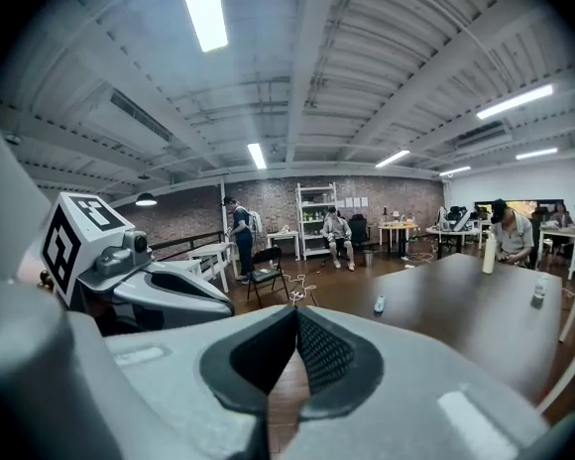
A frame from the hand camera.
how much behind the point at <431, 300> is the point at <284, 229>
368 cm
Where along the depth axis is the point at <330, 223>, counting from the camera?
304 cm
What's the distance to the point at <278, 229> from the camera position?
424 cm
